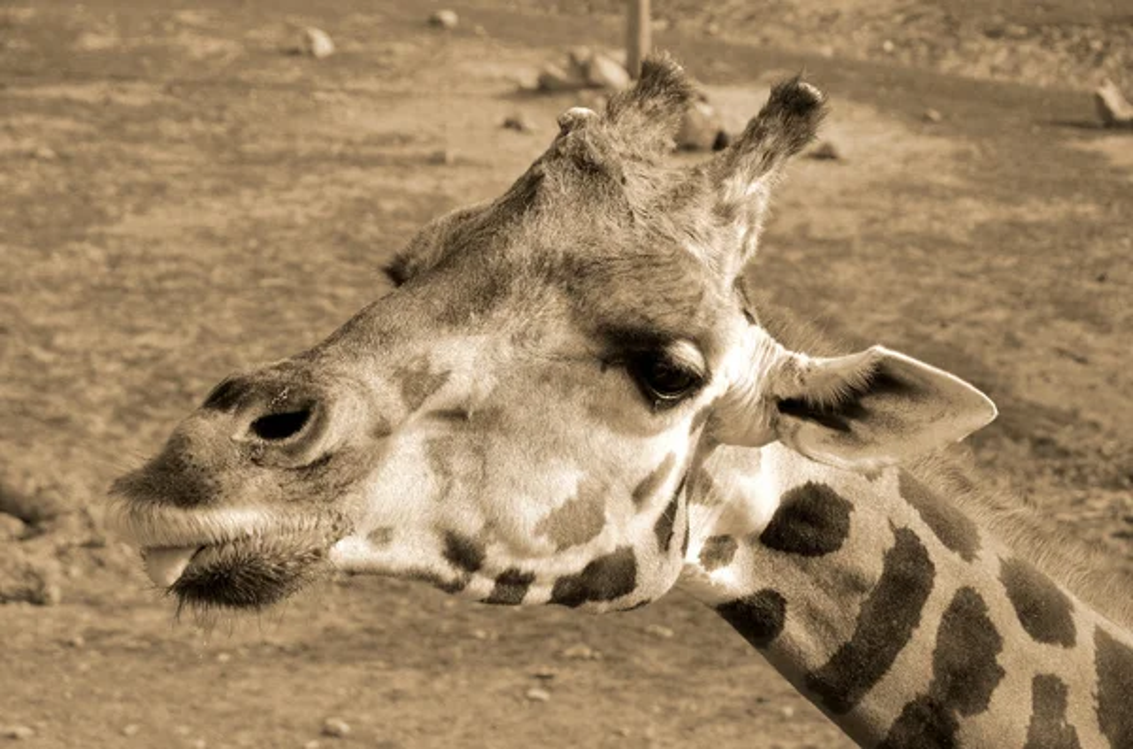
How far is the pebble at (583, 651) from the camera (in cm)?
857.0
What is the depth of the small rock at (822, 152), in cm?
1857.8
